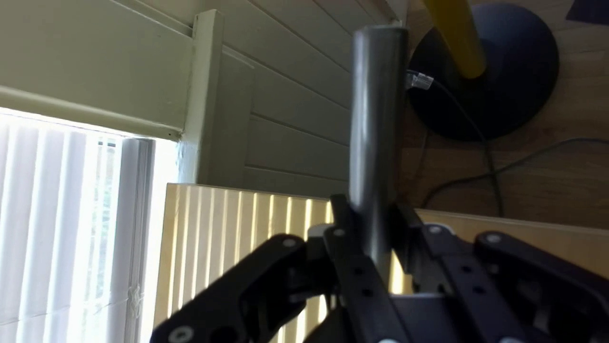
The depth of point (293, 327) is 27.4 centimetres.
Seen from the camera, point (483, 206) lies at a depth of 87.0 centimetres.
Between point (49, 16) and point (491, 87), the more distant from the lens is point (491, 87).
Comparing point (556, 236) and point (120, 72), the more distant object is point (120, 72).
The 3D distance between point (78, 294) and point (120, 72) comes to 22.8 centimetres.
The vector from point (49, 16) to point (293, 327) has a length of 33.7 centimetres.
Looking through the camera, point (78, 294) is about 35.0 centimetres away.
